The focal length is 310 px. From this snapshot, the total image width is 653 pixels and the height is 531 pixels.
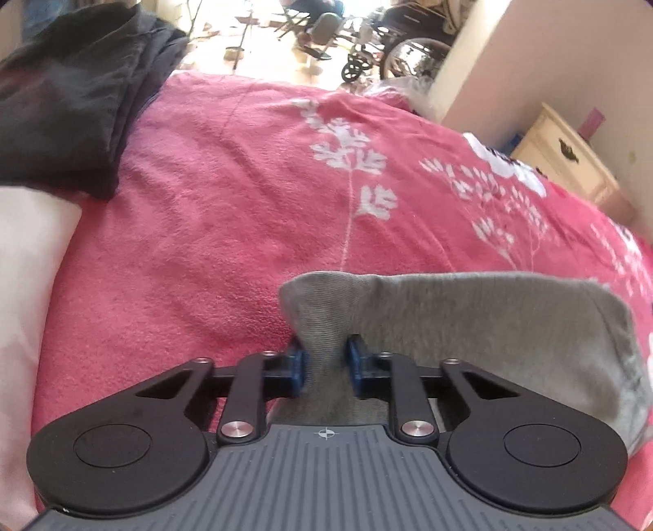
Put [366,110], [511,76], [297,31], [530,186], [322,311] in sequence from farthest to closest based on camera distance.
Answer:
[297,31]
[511,76]
[530,186]
[366,110]
[322,311]

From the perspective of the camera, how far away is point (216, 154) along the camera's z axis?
0.753 feet

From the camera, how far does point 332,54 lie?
1.618m

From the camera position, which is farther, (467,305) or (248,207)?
(248,207)

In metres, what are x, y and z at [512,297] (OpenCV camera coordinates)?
(0.131, 0.020, 0.190)

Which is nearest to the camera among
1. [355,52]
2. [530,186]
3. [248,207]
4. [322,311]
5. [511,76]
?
[322,311]

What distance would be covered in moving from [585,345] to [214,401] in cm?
31.3

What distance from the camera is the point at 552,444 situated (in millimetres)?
45

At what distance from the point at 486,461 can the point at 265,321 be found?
0.142 metres

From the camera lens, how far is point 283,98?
0.994 ft

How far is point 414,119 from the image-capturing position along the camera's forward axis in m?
0.371

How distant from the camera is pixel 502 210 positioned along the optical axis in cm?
31.3

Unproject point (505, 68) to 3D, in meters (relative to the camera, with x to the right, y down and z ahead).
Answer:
(0.802, -0.906, 0.988)

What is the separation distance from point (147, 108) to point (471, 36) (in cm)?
147.0

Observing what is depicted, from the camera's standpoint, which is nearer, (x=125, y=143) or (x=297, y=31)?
(x=125, y=143)

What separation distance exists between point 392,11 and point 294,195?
1654 mm

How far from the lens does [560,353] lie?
200mm

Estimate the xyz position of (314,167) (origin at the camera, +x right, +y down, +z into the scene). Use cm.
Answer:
(-1.2, -8.5, 24.8)

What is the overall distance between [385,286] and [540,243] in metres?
0.294

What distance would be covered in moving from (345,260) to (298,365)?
0.120 metres

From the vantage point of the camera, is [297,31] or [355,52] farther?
[297,31]

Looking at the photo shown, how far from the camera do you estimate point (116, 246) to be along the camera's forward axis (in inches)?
6.55

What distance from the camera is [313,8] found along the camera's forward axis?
62.87 inches
